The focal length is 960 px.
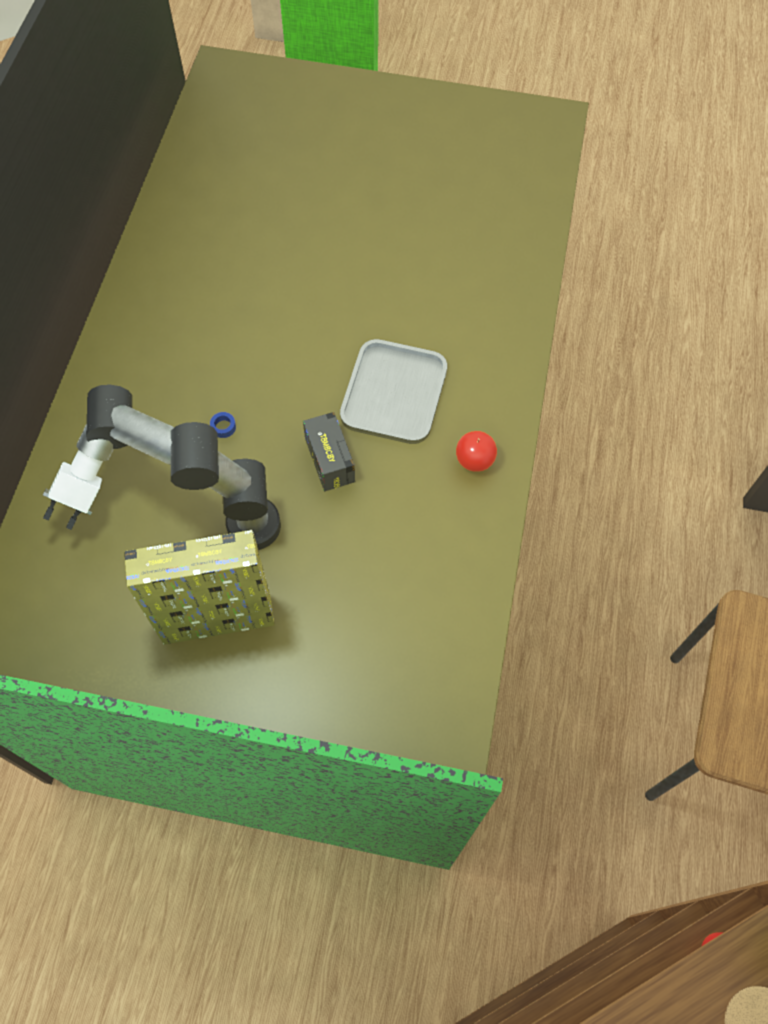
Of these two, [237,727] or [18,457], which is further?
[18,457]

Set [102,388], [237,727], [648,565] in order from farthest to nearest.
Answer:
1. [648,565]
2. [102,388]
3. [237,727]

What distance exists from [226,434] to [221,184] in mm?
661

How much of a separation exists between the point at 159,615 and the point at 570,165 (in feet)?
4.58

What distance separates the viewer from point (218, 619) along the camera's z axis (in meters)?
1.64

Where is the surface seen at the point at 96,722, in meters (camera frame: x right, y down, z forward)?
(-0.462, 0.338, 1.548)

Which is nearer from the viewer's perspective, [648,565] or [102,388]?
[102,388]

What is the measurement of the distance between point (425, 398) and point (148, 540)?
605mm

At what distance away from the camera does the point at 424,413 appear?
6.259 ft

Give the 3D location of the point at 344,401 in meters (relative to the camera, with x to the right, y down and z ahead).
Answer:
(-0.078, -0.218, 1.903)

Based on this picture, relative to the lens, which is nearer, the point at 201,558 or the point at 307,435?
the point at 201,558

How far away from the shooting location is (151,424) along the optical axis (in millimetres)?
1566

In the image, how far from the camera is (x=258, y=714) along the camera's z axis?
5.401 feet

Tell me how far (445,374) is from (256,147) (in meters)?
0.76

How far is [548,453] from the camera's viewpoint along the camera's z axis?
9.529ft

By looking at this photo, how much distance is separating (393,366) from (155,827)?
132.6cm

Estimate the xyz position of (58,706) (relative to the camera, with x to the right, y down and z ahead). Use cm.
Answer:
(-50.3, 30.1, 149.0)

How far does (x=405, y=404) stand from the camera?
1917mm

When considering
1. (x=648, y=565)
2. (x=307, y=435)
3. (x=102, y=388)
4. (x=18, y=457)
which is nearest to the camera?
(x=102, y=388)

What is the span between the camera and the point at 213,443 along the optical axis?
153.3cm

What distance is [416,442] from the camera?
6.157 ft

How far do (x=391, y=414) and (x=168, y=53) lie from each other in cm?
115.7

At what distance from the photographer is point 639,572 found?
273.7cm
